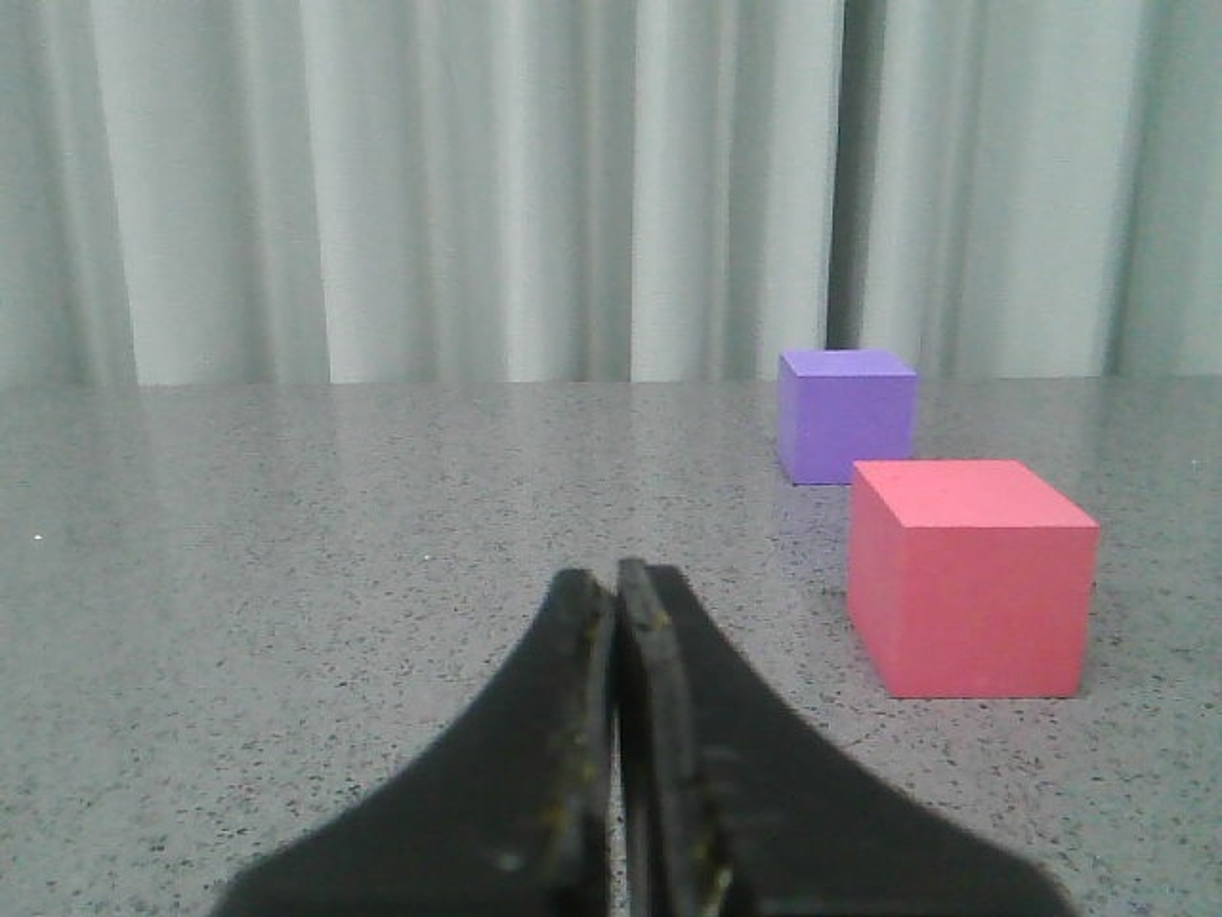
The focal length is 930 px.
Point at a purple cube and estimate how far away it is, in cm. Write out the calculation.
Position in the image: (844, 413)
Opposite edges: (847, 350), (847, 484)
Apparent span = 484 - 350 = 134 px
Actual span: about 7.5 cm
Depth = focal length * actual span / apparent span = 930 * 7.5 / 134 = 52.1 cm
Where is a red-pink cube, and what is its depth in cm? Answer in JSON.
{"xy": [969, 574], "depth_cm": 29.4}
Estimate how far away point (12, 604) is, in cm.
37.6
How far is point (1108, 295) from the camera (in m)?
0.707
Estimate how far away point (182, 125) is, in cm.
68.4
